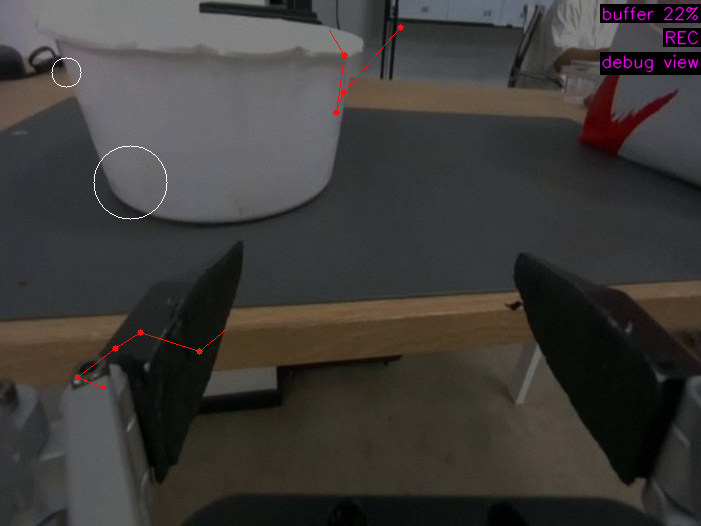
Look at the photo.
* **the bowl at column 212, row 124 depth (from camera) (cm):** 23.3
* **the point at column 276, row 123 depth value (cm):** 25.1
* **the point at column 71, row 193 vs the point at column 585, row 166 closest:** point at column 71, row 193
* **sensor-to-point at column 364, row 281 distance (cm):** 23.2
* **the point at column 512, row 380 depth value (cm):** 124.7
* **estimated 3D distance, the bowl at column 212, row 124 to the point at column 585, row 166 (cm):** 43.4
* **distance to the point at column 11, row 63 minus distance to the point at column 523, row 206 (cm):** 20.3
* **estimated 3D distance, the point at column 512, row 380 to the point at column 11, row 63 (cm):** 140.9
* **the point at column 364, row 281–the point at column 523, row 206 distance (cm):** 19.3
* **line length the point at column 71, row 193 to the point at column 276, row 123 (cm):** 18.0
